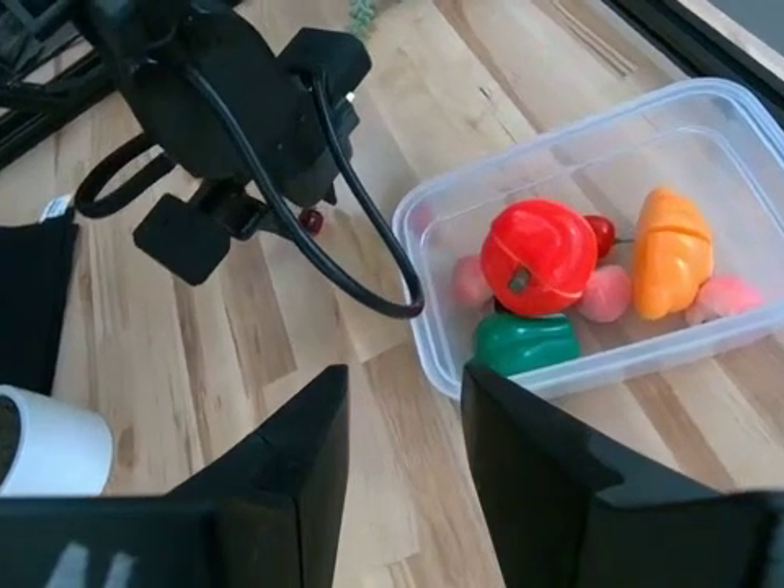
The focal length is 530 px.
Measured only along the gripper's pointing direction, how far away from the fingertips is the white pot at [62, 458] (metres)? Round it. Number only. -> 0.21
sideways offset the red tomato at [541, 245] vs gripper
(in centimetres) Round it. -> right by 8
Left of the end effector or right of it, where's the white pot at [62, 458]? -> left
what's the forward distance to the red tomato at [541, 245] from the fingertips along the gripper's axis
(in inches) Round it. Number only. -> 6
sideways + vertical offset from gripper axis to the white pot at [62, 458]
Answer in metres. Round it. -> left by 0.22, down by 0.18
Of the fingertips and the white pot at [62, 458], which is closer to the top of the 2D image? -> the fingertips
